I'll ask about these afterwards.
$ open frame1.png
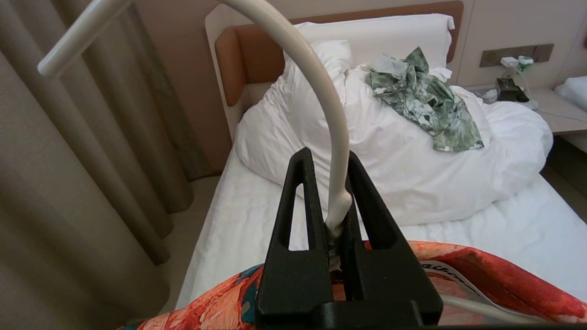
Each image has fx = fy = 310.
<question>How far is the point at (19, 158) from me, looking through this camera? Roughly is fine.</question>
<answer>108 cm</answer>
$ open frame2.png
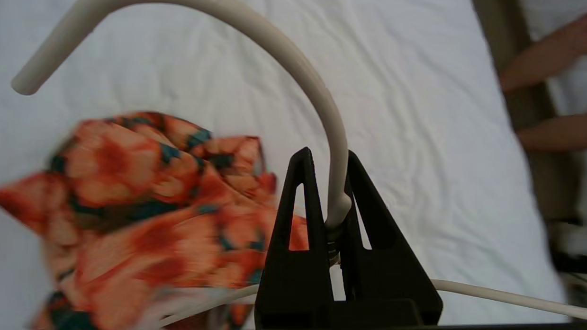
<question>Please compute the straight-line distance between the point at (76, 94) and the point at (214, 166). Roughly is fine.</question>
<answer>22 cm</answer>
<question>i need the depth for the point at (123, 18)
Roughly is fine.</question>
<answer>49 cm</answer>
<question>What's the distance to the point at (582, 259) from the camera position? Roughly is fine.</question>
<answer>115 cm</answer>
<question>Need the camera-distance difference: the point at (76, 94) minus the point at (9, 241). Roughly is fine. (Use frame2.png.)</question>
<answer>7 cm</answer>
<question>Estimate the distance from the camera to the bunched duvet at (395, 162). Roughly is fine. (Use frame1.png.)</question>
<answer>94 cm</answer>
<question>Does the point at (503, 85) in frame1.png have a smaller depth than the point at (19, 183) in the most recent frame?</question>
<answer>no</answer>
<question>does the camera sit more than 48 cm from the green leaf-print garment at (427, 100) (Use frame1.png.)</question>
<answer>yes</answer>
